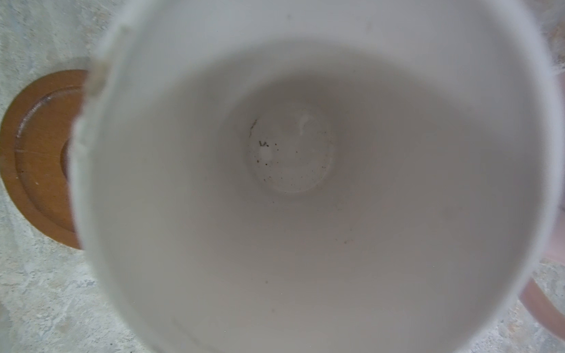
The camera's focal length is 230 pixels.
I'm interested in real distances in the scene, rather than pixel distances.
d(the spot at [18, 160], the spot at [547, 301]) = 42.4 centimetres
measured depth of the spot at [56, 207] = 15.6 centimetres
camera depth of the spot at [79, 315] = 17.5 centimetres
